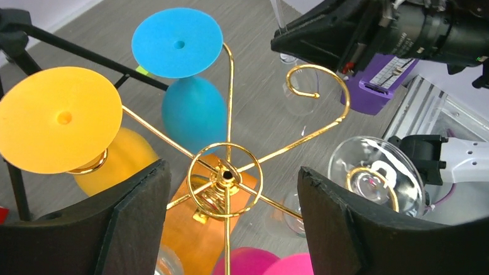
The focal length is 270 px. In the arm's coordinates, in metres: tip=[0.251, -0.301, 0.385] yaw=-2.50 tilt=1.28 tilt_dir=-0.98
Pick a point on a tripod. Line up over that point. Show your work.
Tripod: pixel (4, 28)
Going straight down, the gripper lands at: (223, 190)
Gap right in the picture ~ -0.221 m
Gap up in the picture ~ 0.165 m
Picture right, in the arm's axes = (cos(yaw), sin(yaw)) = (cos(-2.50), sin(-2.50)) = (-0.801, -0.598)
Picture up, in the arm's axes = (-sin(yaw), cos(yaw)) = (0.598, -0.801)
Move = gap right * picture right + gap up * picture up = -0.221 * (-0.801, -0.598) + 0.165 * (0.598, -0.801) = (0.276, 0.000) m
New position = tip + move = (0.251, -0.301) + (0.276, 0.000) = (0.527, -0.301) m
Distance to move = sqrt(0.276**2 + 0.000**2) = 0.276 m
Lined up before moving (within 0.02 m)? 0.276 >= 0.02, so no
